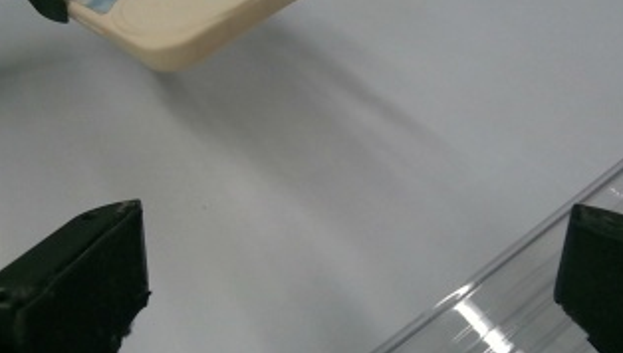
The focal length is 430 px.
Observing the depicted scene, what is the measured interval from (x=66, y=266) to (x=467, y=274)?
0.174 meters

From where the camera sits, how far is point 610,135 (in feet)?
0.762

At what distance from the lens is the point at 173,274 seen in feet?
0.728

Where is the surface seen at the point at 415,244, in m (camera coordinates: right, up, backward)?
(0.051, -0.033, -0.211)

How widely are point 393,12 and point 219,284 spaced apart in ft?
0.796

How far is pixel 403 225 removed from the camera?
218 mm

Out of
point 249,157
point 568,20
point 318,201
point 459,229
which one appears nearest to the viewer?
point 459,229

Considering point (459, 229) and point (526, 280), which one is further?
point (459, 229)

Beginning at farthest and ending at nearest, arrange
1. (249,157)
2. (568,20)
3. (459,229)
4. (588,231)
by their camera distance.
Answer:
(568,20)
(249,157)
(459,229)
(588,231)

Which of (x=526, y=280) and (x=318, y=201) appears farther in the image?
(x=318, y=201)

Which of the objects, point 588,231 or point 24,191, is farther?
point 24,191

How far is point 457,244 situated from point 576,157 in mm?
84

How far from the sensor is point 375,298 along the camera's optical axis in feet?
0.646

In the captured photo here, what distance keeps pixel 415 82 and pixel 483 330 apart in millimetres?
162

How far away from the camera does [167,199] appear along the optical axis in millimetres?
254

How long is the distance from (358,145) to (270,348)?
124 mm

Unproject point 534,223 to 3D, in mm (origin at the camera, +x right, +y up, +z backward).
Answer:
(107, -23, -208)

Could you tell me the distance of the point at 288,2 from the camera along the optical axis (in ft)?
0.588

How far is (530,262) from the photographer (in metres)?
0.196

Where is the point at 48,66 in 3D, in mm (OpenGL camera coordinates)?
(-226, 95, -367)

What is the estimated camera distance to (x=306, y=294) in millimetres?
204

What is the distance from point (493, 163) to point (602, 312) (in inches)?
6.48

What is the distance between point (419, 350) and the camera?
0.592ft
